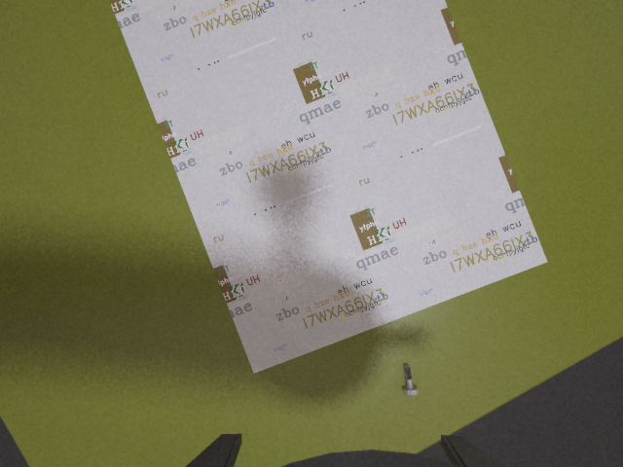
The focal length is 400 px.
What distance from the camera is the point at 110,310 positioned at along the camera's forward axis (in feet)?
0.902

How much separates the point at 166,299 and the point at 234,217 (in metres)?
0.072

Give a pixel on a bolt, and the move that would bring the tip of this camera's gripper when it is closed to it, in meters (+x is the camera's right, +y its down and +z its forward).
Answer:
(409, 386), offset (0.053, 0.023, 0.111)

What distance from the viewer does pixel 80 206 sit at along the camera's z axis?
0.903 ft

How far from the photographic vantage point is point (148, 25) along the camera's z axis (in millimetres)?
273

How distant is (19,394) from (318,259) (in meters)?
0.227

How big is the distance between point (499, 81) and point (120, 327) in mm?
305

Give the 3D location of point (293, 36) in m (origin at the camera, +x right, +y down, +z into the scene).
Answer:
(-0.012, -0.133, 0.270)

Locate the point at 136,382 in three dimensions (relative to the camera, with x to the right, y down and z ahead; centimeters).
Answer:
(-12.0, 10.2, 27.5)

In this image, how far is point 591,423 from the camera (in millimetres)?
1159

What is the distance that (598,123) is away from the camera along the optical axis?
265 millimetres

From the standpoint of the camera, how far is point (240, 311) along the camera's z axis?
27.2 cm

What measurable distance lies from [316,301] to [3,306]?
0.711ft

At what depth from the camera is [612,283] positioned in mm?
265

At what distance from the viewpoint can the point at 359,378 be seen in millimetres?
270
